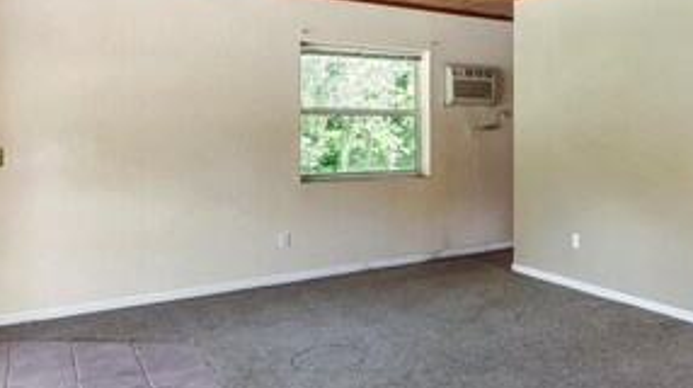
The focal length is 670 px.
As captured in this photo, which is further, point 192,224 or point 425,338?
point 192,224

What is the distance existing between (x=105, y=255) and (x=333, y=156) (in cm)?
195

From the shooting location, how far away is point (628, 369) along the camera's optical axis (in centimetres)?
335

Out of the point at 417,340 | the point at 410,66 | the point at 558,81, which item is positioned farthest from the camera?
the point at 410,66

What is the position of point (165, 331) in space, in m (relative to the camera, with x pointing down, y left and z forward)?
(0.88, 1.10, 4.66)

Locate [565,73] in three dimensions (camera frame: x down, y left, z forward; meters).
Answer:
(-0.96, -1.75, 5.08)

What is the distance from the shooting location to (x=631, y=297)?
4546 millimetres

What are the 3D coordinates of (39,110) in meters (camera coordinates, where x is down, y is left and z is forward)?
(-0.57, 1.99, 5.03)

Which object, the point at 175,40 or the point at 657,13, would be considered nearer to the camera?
the point at 657,13

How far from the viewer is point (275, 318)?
15.7 feet

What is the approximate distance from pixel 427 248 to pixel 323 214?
3.73ft

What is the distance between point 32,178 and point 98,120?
1.84 ft

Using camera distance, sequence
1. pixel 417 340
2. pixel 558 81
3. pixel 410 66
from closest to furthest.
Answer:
pixel 417 340, pixel 558 81, pixel 410 66

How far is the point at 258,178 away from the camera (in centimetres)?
568

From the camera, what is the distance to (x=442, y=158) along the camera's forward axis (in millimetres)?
6422

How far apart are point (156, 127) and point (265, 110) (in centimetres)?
83

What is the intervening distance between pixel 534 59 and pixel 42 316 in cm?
409

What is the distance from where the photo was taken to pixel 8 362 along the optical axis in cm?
421

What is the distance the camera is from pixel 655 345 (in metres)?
3.68

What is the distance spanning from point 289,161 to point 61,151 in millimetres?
1605

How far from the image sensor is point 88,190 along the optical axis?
5185 mm

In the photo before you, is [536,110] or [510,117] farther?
[510,117]

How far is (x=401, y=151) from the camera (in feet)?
21.0
